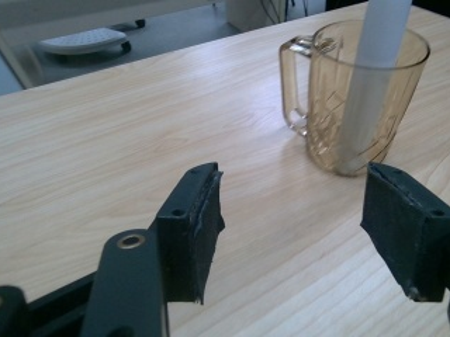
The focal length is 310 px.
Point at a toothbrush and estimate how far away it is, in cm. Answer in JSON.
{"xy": [376, 63], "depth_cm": 18.8}
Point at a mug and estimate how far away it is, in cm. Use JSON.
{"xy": [356, 98], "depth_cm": 19.9}
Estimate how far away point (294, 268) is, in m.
0.20
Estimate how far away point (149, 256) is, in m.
0.06
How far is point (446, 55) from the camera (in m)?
0.41
